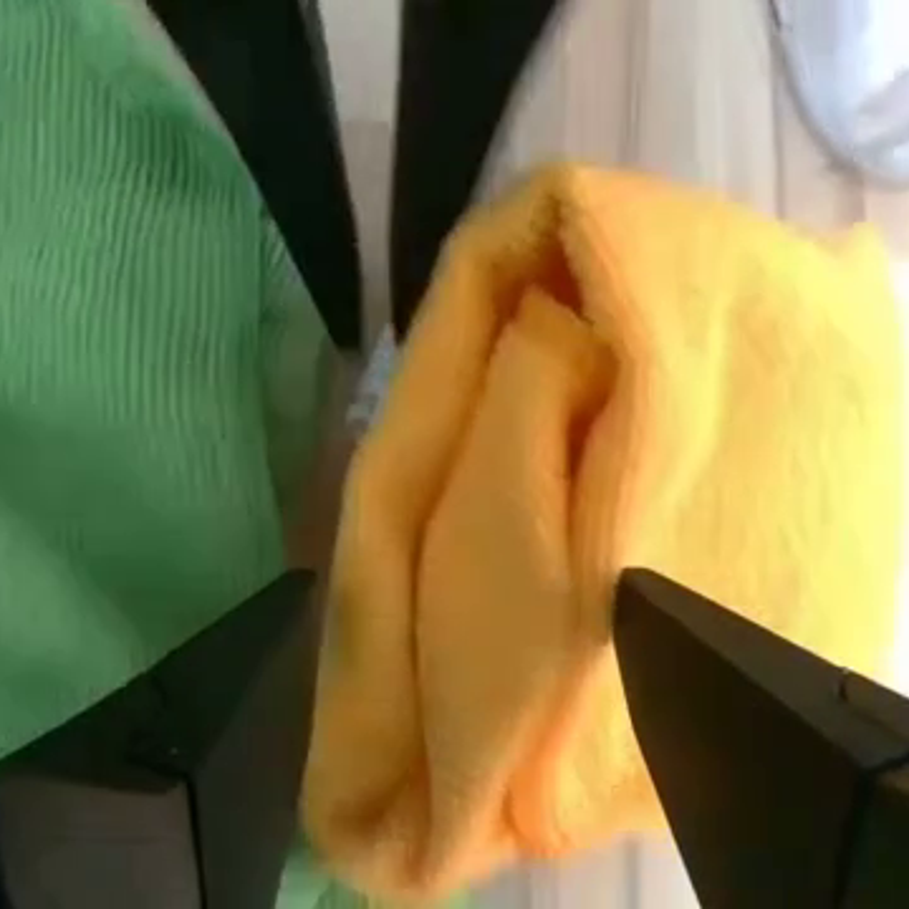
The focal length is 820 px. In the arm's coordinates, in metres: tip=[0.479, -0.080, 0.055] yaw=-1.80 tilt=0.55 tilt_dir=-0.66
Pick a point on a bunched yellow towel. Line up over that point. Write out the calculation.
Bunched yellow towel: at (612, 481)
Where the gripper would land: (481, 597)
Offset right in the picture: about 0.014 m
Offset up in the picture: about 0.015 m
Picture right, in the arm's axes = (cos(yaw), sin(yaw)) = (cos(-1.80), sin(-1.80)) = (-0.227, -0.974)
Picture up, in the arm's axes = (-sin(yaw), cos(yaw)) = (0.974, -0.227)
Move = offset right * picture right + offset up * picture up = 0.014 * (-0.227, -0.974) + 0.015 * (0.974, -0.227) = (0.011, -0.017) m
Goal = tip + move = (0.479, -0.080) + (0.011, -0.017) = (0.490, -0.097) m
Distance to move = sqrt(0.011^2 + (-0.017)^2) = 0.02025 m
Lined up before moving (within 0.02 m)? 0.02025 >= 0.02, so no
